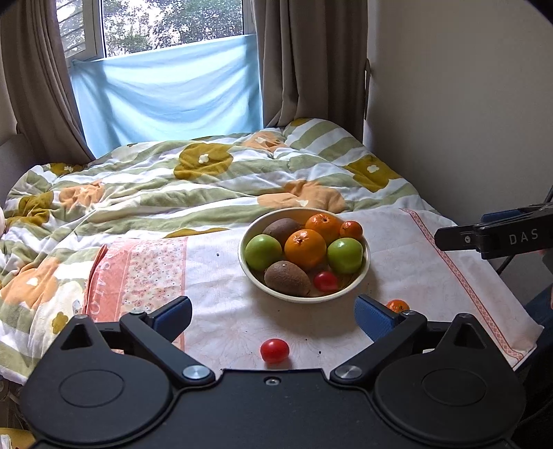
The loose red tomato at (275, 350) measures 33 millimetres across.
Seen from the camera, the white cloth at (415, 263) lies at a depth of 392 millimetres.
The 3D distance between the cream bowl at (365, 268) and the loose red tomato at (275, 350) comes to 168 millimetres.
